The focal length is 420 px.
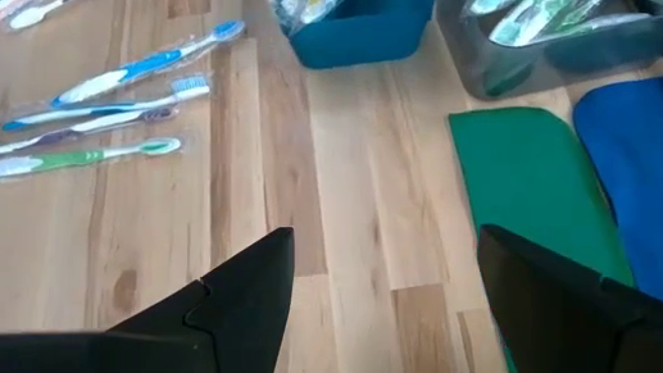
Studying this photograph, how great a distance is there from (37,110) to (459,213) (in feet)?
1.251

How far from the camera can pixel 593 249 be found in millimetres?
294

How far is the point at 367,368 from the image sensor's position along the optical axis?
28.7 centimetres

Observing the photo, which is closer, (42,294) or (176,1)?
(42,294)

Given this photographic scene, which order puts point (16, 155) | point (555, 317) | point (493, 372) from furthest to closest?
point (16, 155)
point (493, 372)
point (555, 317)

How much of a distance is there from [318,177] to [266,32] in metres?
0.161

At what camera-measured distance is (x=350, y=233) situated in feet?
1.051

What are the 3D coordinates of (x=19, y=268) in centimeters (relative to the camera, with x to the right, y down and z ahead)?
(-24.3, 6.4, 33.8)

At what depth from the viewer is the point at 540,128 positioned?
0.332 metres

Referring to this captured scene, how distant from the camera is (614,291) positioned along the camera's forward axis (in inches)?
2.61

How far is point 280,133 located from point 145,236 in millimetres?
135

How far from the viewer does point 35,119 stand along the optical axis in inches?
14.79

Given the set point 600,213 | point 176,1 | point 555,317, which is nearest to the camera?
point 555,317

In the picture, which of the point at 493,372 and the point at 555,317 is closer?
the point at 555,317

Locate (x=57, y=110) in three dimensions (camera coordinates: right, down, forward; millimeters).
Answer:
(-244, -68, 377)

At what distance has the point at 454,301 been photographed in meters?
0.295

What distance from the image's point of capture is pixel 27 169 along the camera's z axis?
364 mm

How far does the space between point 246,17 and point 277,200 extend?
0.643 ft

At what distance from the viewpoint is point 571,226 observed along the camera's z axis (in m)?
0.302

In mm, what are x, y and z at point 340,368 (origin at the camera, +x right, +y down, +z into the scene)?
(7, 124, 288)

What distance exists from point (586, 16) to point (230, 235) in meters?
0.361

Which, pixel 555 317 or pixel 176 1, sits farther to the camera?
pixel 176 1

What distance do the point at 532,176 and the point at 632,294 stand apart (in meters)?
0.277
